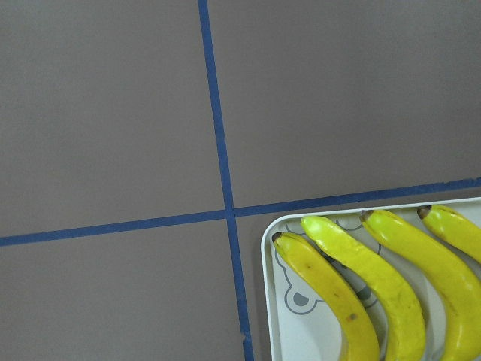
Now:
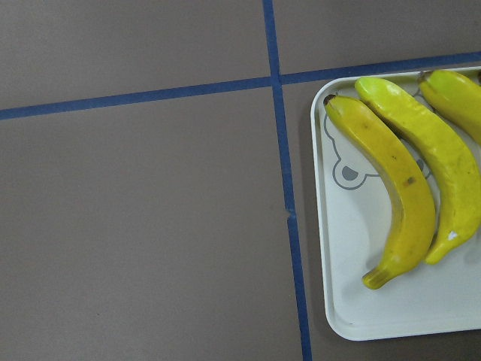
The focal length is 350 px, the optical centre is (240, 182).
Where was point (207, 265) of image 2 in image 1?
out of view
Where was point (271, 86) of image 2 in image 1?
[226, 218]
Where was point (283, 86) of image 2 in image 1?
[237, 219]
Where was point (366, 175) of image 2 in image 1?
[316, 301]
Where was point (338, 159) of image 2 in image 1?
[289, 285]
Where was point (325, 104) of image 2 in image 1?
[273, 241]
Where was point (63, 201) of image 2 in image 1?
[32, 324]
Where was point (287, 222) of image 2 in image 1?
[243, 344]
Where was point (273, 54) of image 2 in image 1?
[228, 190]
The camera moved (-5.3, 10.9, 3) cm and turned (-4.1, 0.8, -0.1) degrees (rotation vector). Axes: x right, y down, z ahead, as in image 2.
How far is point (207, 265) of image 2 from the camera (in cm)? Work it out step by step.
In image 1: out of view, so can't triangulate
Depth by eye ≈ 36.7 cm
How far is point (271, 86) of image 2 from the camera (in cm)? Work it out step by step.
In image 1: (226, 218)
Lens distortion: small
Corrected for the turn = (226, 218) rotated by (4.1, -0.8, 0.1) degrees = (221, 193)
Shift in y = 193 - 86 = 107 px
Pixels from centre = 193 - 182 = 11 px
Depth = (focal length * move down - pixels from centre * move ahead) / shift = (350 * 10.9 - 11 * 3) / 107 = (3815 - 33) / 107 = 3782 / 107 = 35.3 cm
